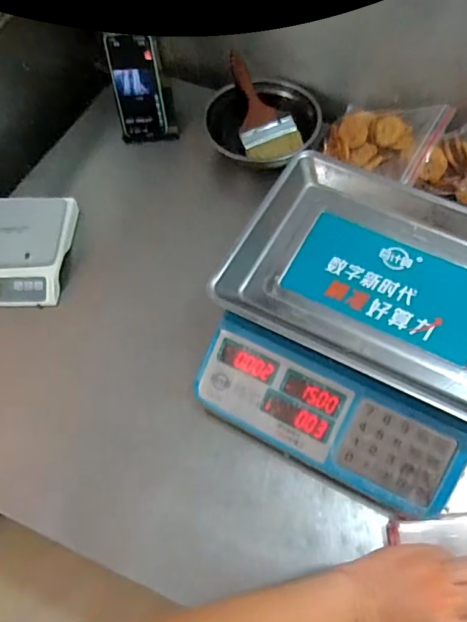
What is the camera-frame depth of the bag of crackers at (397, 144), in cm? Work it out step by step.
Edge pixels: (323, 144), (437, 143)
Real span parallel to the image plane ≈ 18.4 cm
Apparent span = sqrt((437 - 323)^2 + (144 - 143)^2) = 114 px
Focal length ≈ 480 px
Depth = focal length * real span / apparent span = 480 * 18.4 / 114 = 77.5 cm
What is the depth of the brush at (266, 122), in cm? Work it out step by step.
Edge pixels: (233, 51), (271, 162)
Real span parallel to the image plane ≈ 20.8 cm
Apparent span = sqrt((271 - 233)^2 + (162 - 51)^2) = 117 px
Depth = focal length * real span / apparent span = 480 * 20.8 / 117 = 85.3 cm
